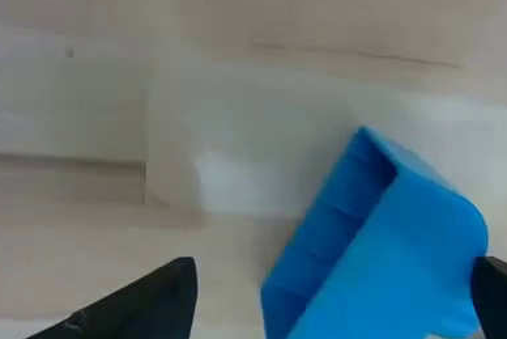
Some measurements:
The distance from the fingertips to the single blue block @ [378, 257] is 0.011 m.
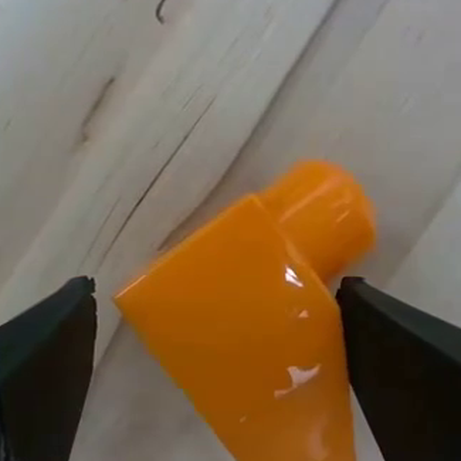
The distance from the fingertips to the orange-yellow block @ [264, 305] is 0.016 m.
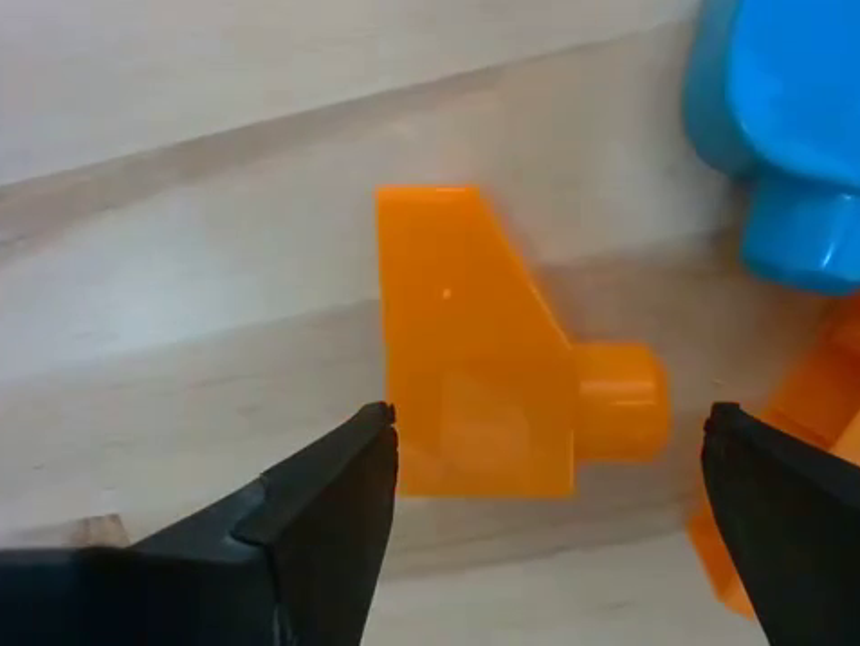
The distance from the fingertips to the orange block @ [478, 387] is 0.016 m.
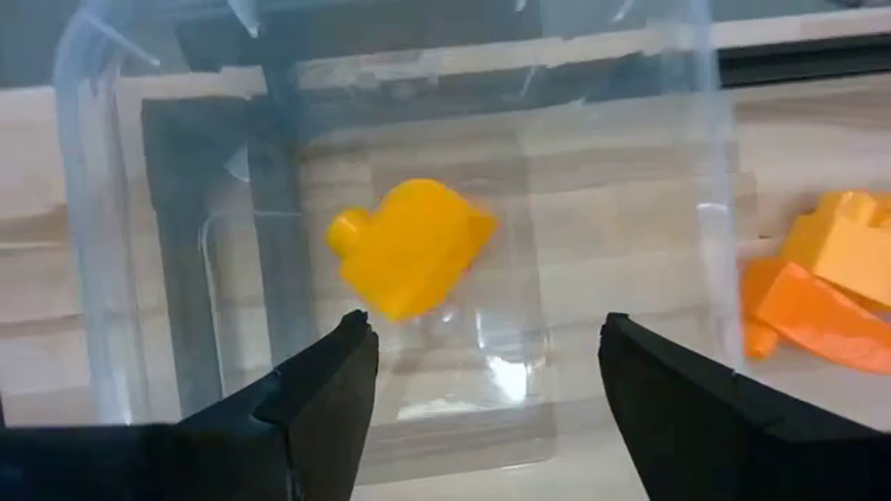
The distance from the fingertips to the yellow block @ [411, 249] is 0.121 m.
